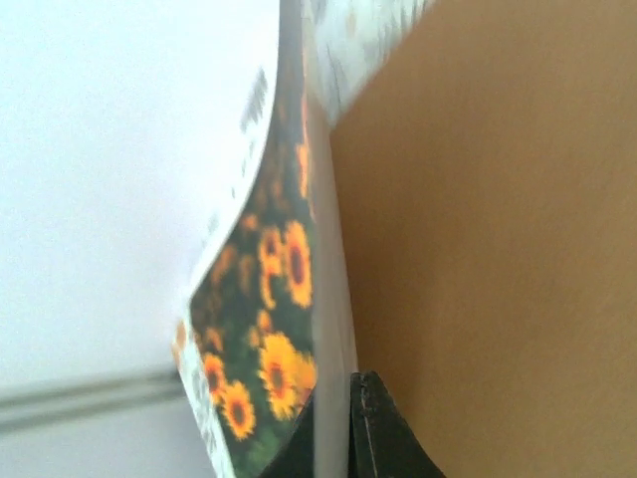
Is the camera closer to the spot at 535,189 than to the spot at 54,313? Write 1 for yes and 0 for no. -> 1
